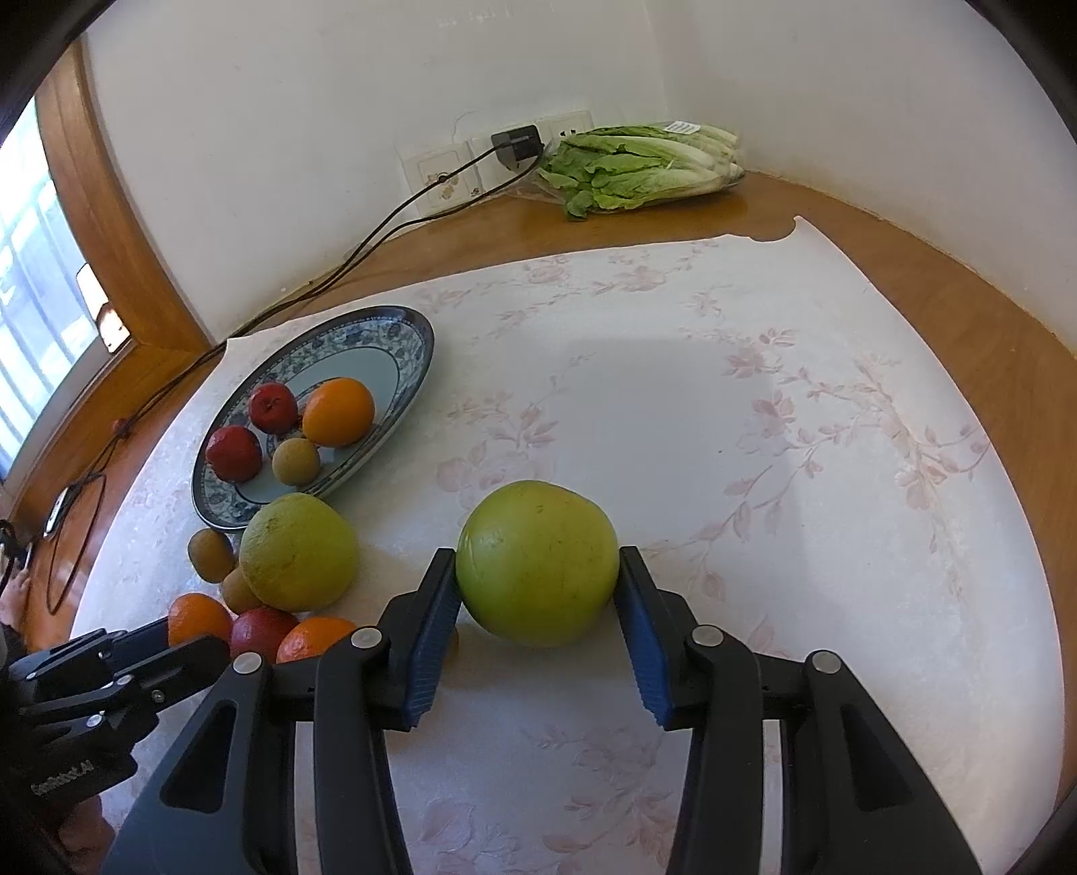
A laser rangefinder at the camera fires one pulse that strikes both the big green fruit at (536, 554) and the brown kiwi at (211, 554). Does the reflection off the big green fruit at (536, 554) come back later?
no
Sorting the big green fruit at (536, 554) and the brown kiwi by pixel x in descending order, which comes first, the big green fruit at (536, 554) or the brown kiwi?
the big green fruit
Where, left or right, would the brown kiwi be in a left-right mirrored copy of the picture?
right
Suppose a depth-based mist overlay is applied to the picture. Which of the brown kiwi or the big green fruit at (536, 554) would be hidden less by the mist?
the big green fruit
